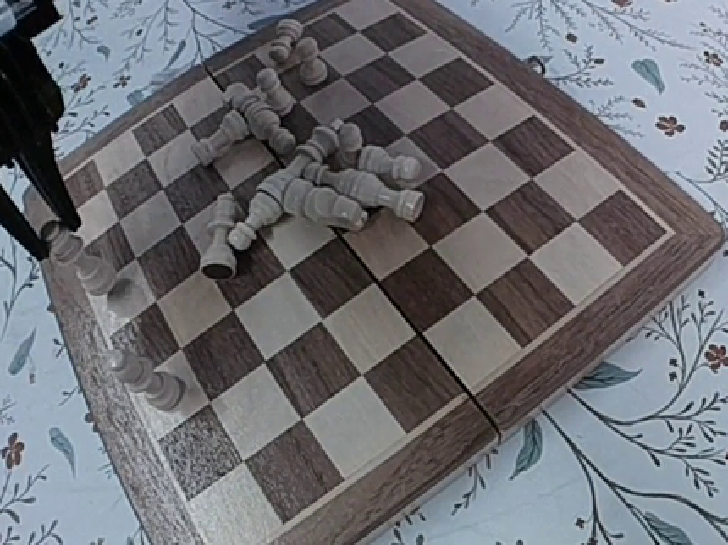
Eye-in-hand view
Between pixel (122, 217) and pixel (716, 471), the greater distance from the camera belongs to pixel (122, 217).
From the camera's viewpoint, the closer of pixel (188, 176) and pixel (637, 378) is pixel (637, 378).
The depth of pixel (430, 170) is 10.7 in.
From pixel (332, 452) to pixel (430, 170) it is 5.5 in.
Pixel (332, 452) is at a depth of 8.5 in.
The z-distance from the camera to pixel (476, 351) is 8.8 in.
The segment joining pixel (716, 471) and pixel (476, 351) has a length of 4.7 in.
